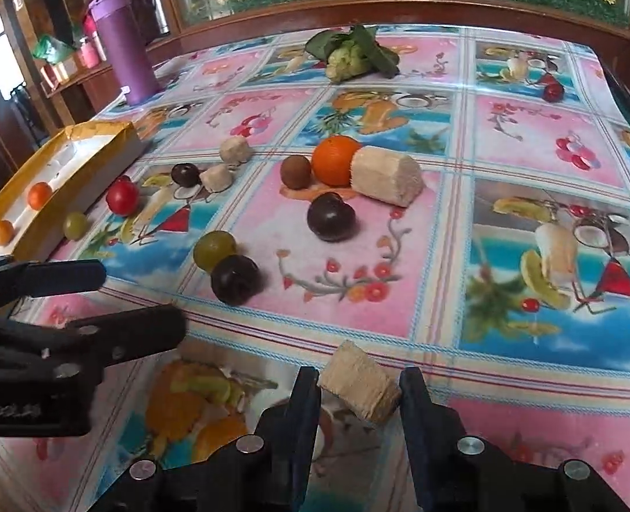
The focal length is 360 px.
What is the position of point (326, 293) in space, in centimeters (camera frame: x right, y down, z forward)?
(0.6, 1.9, 17.9)

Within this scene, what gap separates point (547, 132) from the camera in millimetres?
245

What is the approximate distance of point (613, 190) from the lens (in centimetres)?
18.7

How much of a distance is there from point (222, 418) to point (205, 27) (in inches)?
60.53

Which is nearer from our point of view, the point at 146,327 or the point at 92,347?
the point at 92,347

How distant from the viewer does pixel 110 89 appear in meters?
1.382

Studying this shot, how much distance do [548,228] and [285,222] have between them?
0.160 metres

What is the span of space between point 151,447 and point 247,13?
4.778 ft

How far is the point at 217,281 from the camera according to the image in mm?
179

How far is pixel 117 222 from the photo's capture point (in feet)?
0.890

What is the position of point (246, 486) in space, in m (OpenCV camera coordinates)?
(-0.016, 0.049, 0.064)

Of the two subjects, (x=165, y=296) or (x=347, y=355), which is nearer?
(x=347, y=355)

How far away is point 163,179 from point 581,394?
1.101ft

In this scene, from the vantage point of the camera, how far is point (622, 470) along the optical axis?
0.277ft

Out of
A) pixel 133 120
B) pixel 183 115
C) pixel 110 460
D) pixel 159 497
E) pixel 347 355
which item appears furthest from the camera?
pixel 133 120

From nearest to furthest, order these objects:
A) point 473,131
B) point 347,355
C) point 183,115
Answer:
1. point 347,355
2. point 473,131
3. point 183,115

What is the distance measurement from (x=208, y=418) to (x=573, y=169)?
0.931 feet

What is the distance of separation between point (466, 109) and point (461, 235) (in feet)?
0.543

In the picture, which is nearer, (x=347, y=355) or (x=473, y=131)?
(x=347, y=355)

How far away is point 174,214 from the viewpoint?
10.04 inches

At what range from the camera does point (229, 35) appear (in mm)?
1219

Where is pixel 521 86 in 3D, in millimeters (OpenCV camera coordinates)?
(217, -192, 311)

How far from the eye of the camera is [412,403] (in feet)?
0.297
